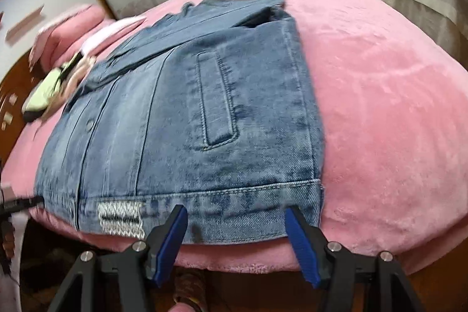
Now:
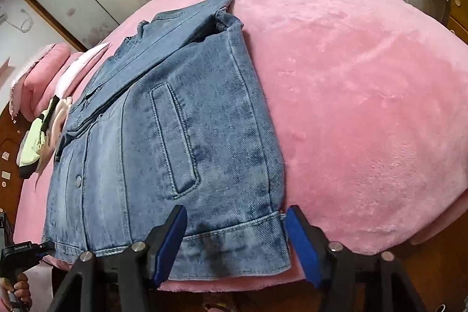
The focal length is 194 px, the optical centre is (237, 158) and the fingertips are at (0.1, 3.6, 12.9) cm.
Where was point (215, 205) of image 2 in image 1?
[251, 161]
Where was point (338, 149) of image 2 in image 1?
[374, 135]
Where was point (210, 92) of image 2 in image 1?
[259, 65]
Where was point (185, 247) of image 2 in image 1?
[204, 203]
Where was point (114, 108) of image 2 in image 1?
[153, 63]
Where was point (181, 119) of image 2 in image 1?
[225, 83]
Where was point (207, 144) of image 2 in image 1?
[251, 105]
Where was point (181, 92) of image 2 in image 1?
[229, 61]
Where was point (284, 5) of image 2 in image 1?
[333, 19]
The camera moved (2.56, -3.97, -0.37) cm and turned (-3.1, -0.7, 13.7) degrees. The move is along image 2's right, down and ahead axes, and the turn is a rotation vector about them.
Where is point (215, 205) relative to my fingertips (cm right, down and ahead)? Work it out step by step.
In image 1: (251, 161)
Lens distortion: small
Without the rotation = (251, 161) rotated by (3.1, 0.7, -13.7) degrees = (252, 147)
Disparity in y = 147 - 205 = -58 px
Pixels from centre = 147 - 158 = -11 px
Depth = (focal length × move down - pixels from centre × move ahead) / disparity = (194 × (-3.97) - (-11) × (-0.37)) / (-58) = (-770.18 - 4.07) / (-58) = -774.25 / (-58) = 13.3 cm
Right of the camera = (x - centre x) × depth / focal length = (215 - 237) × 13.3 / 194 = -1.5 cm
Down from the camera = (y - centre y) × depth / focal length = (205 - 158) × 13.3 / 194 = 3.2 cm
Offset = (right, down, depth) - fingertips = (-1.5, 3.2, 13.3) - (0.1, 3.6, 12.9) = (-1.6, -0.4, 0.4) cm
Between the fingers? yes
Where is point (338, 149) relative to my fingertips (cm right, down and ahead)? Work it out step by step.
In image 1: (374, 135)
Lens distortion: too large to triangulate
Depth by eye ≈ 11.4 cm
Right of the camera ≈ 6.6 cm
Down from the camera ≈ -0.6 cm
Offset = (right, down, depth) - fingertips = (6.6, -0.6, 11.4) - (0.1, 3.6, 12.9) = (6.5, -4.2, -1.5) cm
Between the fingers? no
